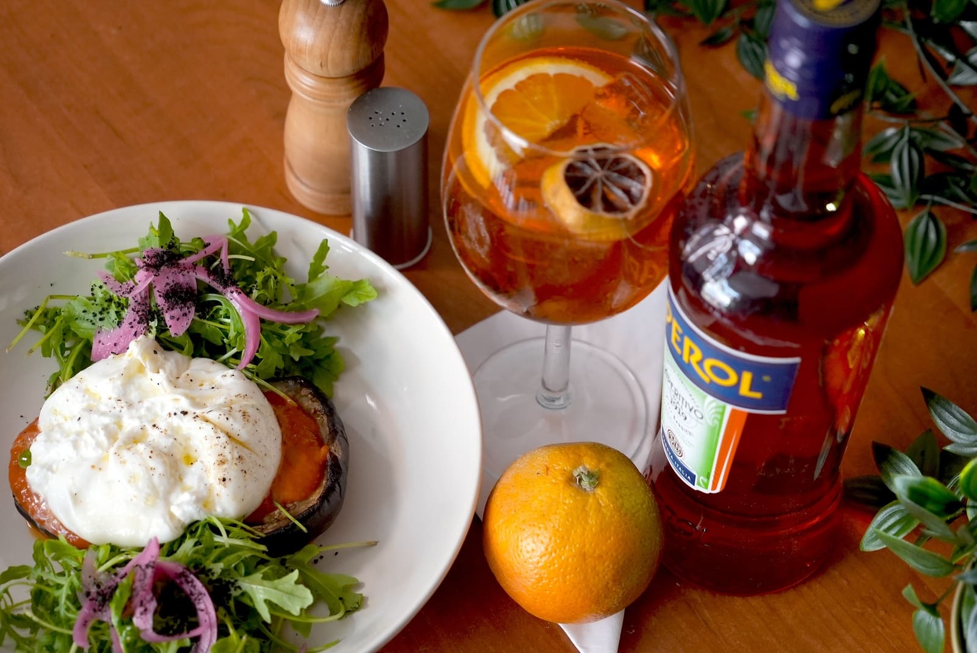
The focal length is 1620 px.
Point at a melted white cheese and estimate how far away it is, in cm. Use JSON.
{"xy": [154, 446], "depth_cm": 62.5}
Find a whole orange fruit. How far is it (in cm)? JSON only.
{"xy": [571, 532], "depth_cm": 59.8}
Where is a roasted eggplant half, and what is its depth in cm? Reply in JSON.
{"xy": [270, 520], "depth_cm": 63.3}
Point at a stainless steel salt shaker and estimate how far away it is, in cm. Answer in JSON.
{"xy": [391, 174], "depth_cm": 70.5}
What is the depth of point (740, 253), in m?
0.543
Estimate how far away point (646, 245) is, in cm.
58.6
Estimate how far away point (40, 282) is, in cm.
68.9
